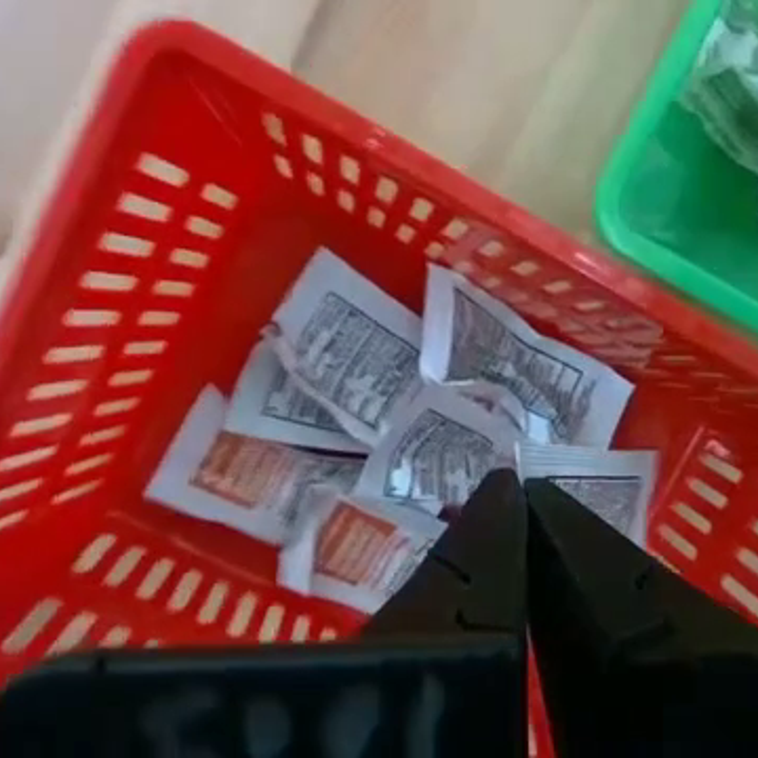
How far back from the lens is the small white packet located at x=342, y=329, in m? 0.149
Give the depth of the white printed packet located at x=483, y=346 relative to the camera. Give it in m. 0.154
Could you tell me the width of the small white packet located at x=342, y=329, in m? 0.034
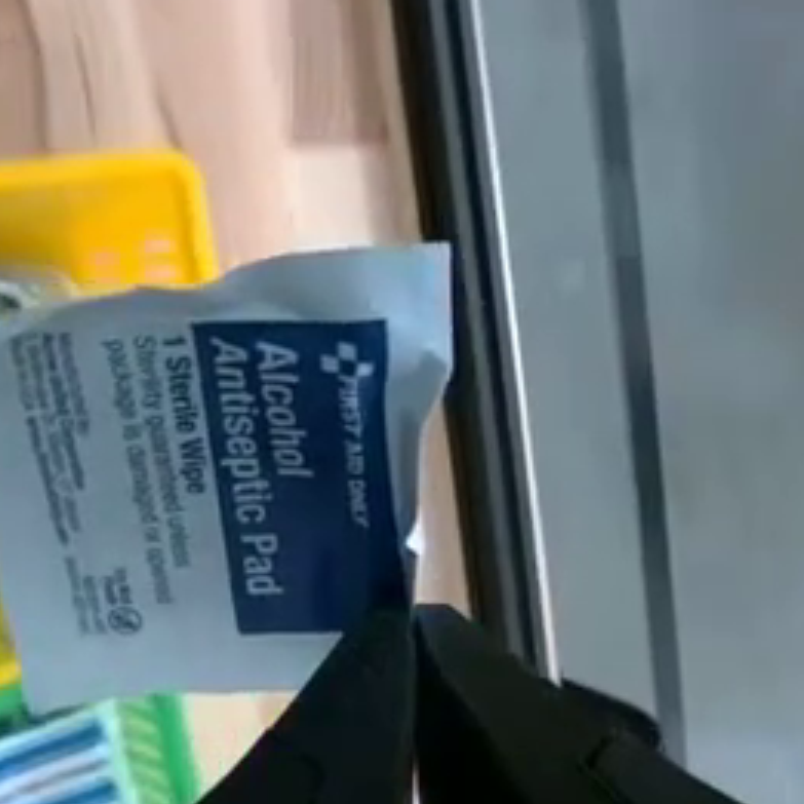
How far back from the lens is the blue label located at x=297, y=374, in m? 0.104
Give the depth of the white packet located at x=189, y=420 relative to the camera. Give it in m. 0.106
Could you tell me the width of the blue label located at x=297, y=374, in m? 0.018
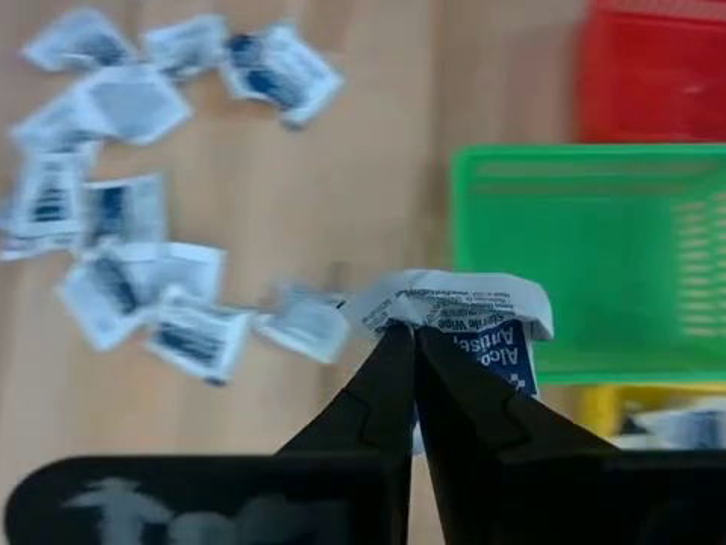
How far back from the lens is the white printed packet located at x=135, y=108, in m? 0.286
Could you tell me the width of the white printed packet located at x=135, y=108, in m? 0.053
